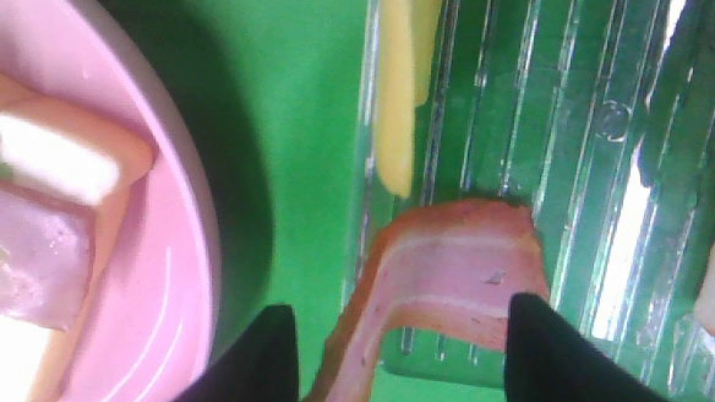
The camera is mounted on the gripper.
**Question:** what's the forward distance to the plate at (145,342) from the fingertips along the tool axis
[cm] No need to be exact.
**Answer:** 7 centimetres

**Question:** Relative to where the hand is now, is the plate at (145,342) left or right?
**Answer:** left

